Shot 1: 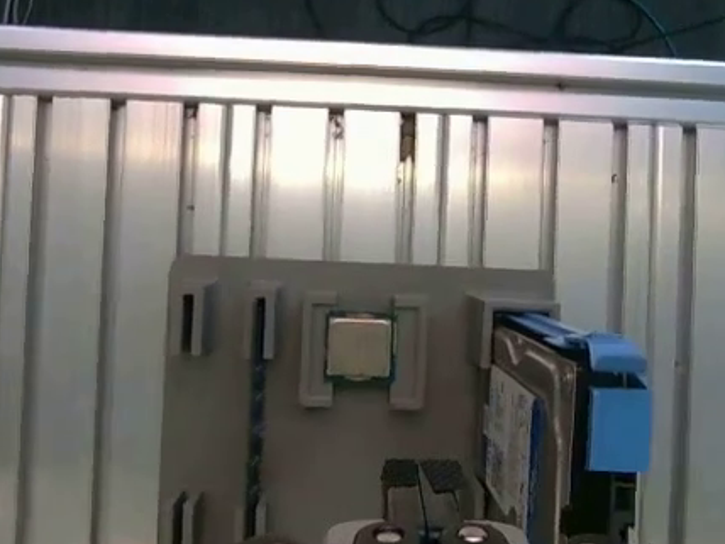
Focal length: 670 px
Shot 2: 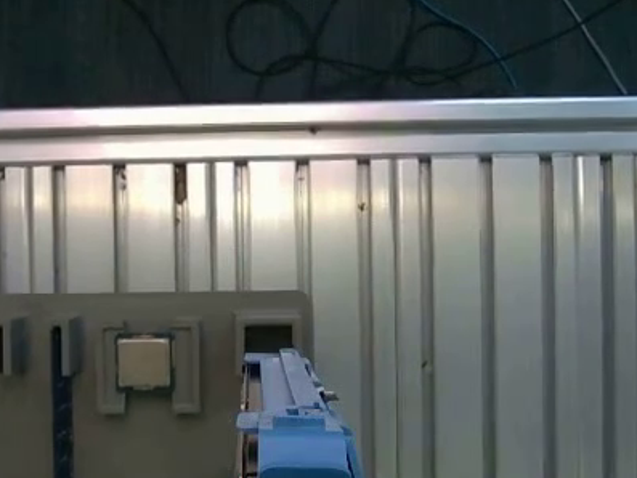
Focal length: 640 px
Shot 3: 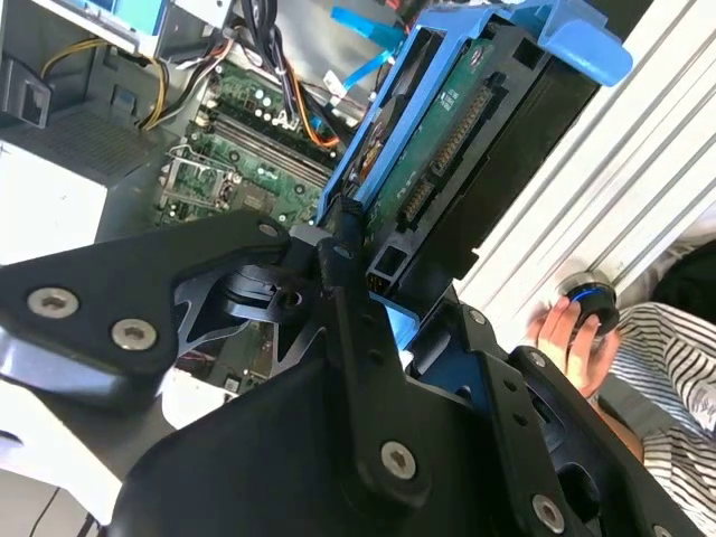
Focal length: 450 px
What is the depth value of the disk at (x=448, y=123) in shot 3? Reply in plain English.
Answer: From where the picture was taken, the disk at (x=448, y=123) in shot 3 is about 11 centimetres away.
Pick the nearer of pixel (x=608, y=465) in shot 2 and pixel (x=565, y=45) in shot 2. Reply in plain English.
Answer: Of pixel (x=608, y=465) in shot 2 and pixel (x=565, y=45) in shot 2, the shallower in depth is pixel (x=608, y=465) in shot 2.
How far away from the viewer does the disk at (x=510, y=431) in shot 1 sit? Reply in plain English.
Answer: The depth of the disk at (x=510, y=431) in shot 1 is 29 centimetres.
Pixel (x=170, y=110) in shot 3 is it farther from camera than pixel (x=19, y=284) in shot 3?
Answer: Yep.
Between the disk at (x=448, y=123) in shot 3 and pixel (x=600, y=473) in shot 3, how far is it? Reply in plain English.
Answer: The Euclidean distance from pixel (x=600, y=473) in shot 3 to the disk at (x=448, y=123) in shot 3 measures 9 centimetres.
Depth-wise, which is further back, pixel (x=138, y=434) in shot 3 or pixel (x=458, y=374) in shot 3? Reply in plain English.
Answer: Depth comparison of pixel (x=138, y=434) in shot 3 and pixel (x=458, y=374) in shot 3: the farther is pixel (x=458, y=374) in shot 3.
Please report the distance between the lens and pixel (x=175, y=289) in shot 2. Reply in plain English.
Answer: The distance between the lens and pixel (x=175, y=289) in shot 2 is 41 centimetres.
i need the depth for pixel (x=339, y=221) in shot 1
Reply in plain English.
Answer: Pixel (x=339, y=221) in shot 1 is at a depth of 37 centimetres.
